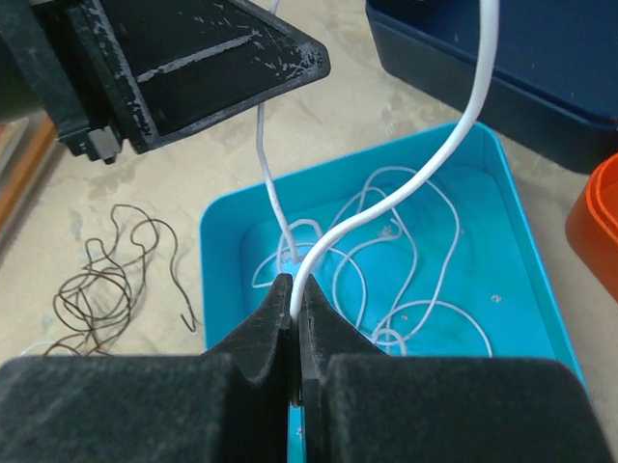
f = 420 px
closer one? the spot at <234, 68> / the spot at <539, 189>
the spot at <234, 68>
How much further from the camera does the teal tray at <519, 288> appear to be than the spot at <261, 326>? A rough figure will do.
15 cm
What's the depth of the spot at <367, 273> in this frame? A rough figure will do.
28 cm
